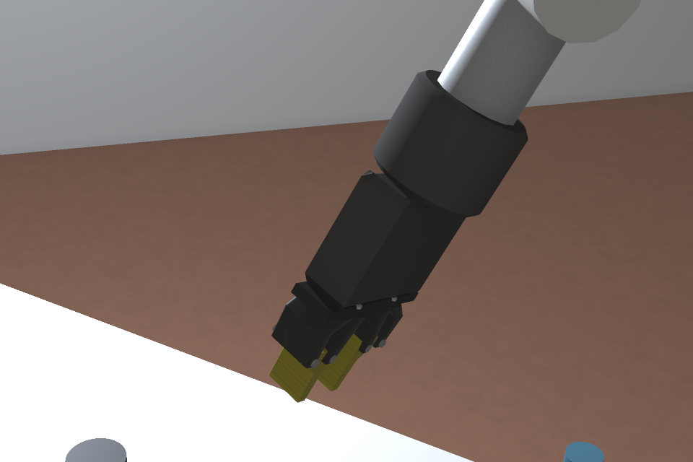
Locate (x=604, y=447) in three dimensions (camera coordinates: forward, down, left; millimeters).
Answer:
(2379, 497, -593)

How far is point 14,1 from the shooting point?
3.399 m

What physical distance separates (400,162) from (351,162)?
3.229 m

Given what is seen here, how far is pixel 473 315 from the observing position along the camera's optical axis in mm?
2842

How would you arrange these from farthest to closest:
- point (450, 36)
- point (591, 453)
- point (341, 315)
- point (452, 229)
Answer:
point (450, 36)
point (591, 453)
point (452, 229)
point (341, 315)

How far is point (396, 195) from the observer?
45.9 centimetres

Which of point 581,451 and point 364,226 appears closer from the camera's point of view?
point 364,226

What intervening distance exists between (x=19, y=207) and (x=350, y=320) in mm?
2983

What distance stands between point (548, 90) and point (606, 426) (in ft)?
6.790

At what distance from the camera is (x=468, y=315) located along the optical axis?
2841mm

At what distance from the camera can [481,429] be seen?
2.416m

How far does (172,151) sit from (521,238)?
129.7 centimetres

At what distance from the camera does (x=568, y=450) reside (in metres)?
0.814

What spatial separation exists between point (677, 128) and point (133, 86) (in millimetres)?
2106

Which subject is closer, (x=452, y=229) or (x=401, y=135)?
(x=401, y=135)

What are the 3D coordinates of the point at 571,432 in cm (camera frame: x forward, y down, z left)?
(242.2, 47.0, -52.6)

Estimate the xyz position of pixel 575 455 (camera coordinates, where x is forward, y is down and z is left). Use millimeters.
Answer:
(808, 176, -179)

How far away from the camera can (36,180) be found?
346.5 centimetres

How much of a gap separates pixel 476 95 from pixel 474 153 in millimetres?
25

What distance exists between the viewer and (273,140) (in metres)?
3.831

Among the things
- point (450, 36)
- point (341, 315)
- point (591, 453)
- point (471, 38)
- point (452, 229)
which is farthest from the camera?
point (450, 36)

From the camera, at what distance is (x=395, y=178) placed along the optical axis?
46.5cm
